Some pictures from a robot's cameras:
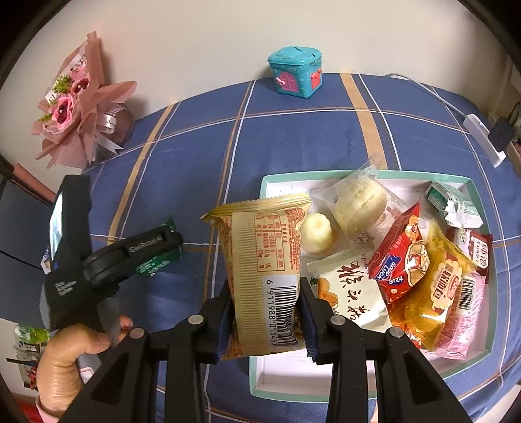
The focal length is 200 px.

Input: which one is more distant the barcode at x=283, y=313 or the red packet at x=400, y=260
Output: the red packet
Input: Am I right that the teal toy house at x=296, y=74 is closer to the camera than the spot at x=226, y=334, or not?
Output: no
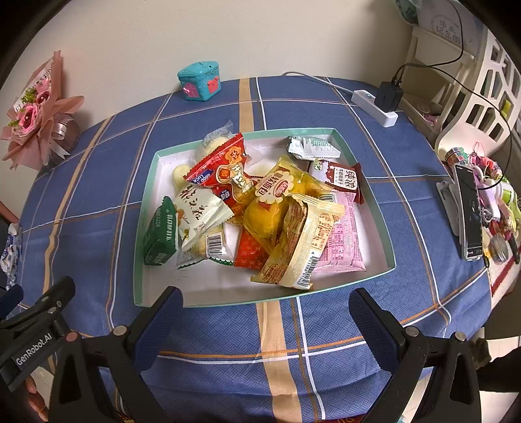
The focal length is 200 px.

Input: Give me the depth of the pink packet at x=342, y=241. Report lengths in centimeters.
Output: ~19.0 centimetres
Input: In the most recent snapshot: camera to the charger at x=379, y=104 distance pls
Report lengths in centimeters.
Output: ~31.4 centimetres
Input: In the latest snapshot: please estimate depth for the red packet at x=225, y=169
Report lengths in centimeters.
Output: ~19.0 centimetres
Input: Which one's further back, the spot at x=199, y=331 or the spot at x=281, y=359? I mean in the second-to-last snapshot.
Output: the spot at x=281, y=359
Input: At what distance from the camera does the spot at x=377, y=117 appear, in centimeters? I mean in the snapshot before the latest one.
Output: ~24.6 centimetres
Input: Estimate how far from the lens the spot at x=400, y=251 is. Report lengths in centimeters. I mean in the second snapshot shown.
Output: ~21.9 centimetres
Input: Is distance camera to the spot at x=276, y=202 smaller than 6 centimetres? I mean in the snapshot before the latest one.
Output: no
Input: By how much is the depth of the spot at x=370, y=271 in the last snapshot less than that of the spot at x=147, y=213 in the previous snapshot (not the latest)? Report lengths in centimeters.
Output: 7.4 centimetres
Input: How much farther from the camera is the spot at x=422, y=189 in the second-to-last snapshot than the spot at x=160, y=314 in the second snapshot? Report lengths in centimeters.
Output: 11.4 centimetres
